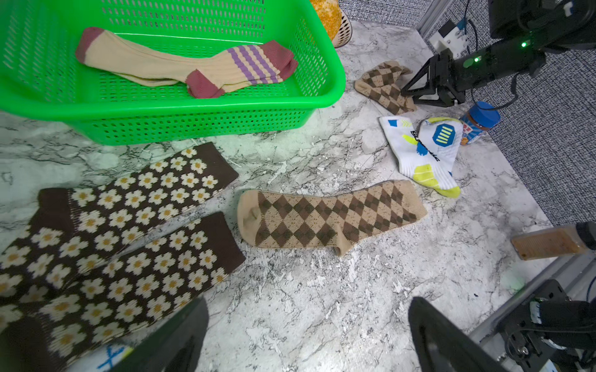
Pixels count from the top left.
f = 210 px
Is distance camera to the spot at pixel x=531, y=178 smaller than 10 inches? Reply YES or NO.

NO.

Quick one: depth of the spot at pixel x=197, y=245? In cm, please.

23.9 centimeters.

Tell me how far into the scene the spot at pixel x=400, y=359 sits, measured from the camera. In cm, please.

26.6 centimeters.

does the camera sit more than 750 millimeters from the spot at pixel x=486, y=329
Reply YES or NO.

NO.

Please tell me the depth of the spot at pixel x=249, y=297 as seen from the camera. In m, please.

0.243 meters.

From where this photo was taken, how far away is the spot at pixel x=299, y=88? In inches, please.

15.0 inches.

